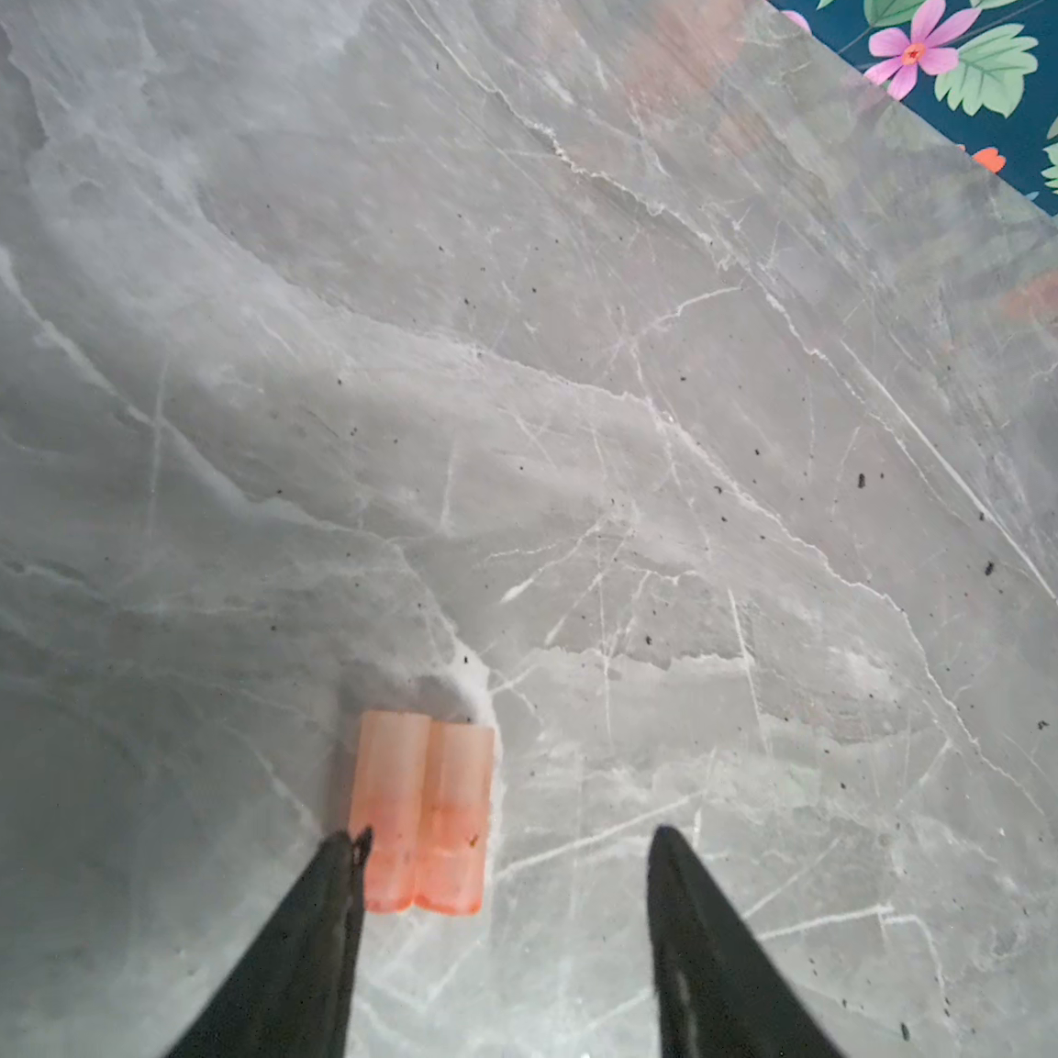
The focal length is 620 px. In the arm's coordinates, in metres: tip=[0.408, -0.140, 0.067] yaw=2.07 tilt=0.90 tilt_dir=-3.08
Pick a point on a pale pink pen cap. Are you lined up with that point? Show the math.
Pale pink pen cap: pixel (462, 753)
Where the gripper would land, going straight down: (408, 837)
Gap right in the image ≈ 0.012 m
Gap up in the image ≈ 0.015 m
Image right, in the arm's axes = (cos(yaw), sin(yaw)) = (cos(2.07), sin(2.07)) = (-0.479, 0.878)
Image up, in the arm's axes = (-sin(yaw), cos(yaw)) = (-0.878, -0.479)
Move = gap right * image right + gap up * image up = 0.012 * (-0.479, 0.878) + 0.015 * (-0.878, -0.479) = (-0.019, 0.003) m
New position = tip + move = (0.408, -0.140) + (-0.019, 0.003) = (0.389, -0.137) m
Distance to move = sqrt((-0.019)^2 + 0.003^2) = 0.019 m
Lined up (within 0.02 m)? 0.019 < 0.02, so yes
